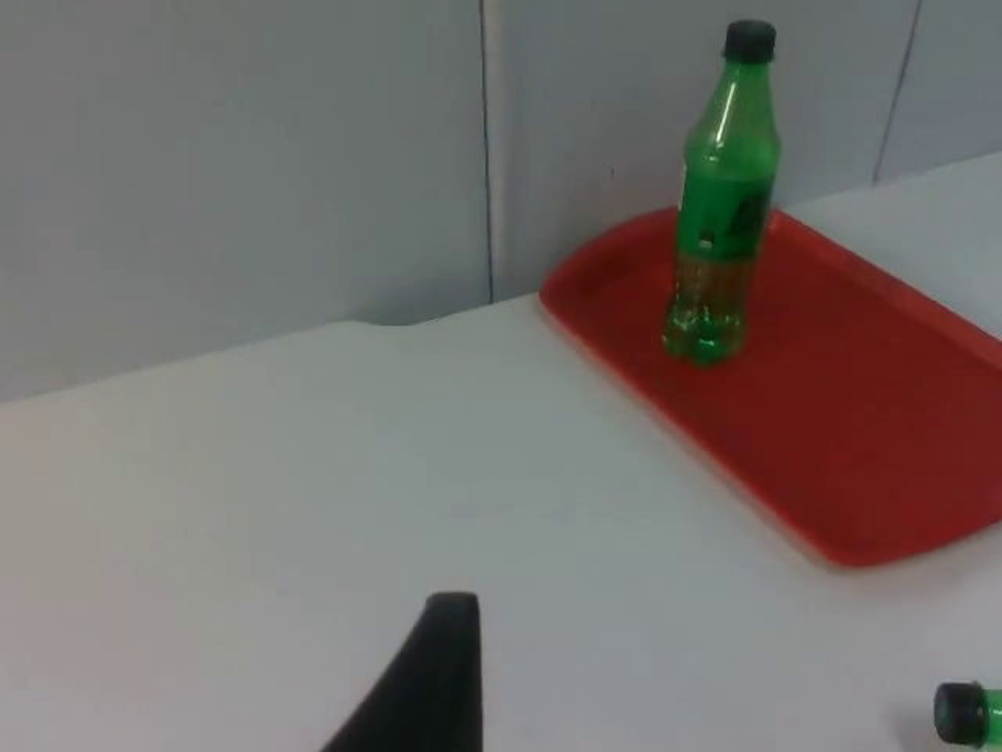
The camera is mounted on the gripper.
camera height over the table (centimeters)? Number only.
45.6
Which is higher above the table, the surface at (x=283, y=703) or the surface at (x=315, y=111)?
surface at (x=315, y=111)
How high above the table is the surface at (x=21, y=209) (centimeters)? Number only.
14.7
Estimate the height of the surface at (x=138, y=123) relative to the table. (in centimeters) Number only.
18.9
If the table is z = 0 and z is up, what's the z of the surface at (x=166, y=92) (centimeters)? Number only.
20.6
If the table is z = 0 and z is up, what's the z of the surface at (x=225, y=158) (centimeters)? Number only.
15.5
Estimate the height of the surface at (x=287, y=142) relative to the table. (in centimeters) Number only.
15.7
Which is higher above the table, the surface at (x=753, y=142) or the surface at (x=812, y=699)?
surface at (x=753, y=142)
